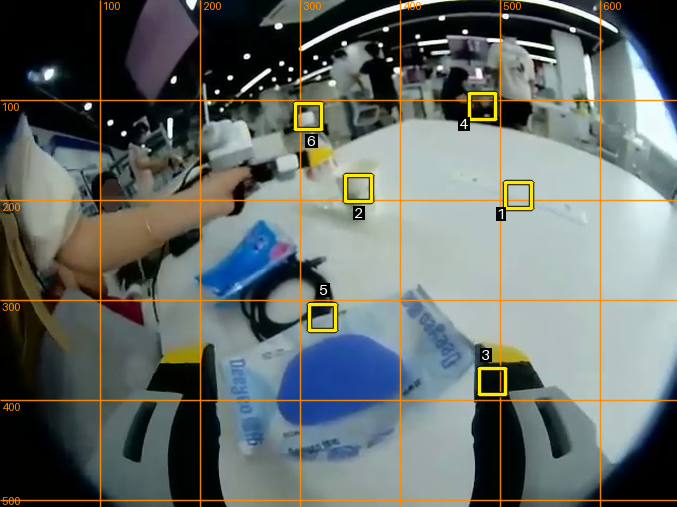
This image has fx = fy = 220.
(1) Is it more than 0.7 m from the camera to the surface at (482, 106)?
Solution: Yes
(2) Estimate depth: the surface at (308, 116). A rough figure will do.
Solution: 0.31 m
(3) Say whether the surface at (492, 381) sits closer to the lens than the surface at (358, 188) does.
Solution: Yes
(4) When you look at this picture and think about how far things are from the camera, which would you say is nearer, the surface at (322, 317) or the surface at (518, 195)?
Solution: The surface at (322, 317)
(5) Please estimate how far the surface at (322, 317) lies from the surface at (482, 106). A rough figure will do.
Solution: 2.49 m
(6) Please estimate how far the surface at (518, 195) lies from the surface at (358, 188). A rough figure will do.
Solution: 0.28 m
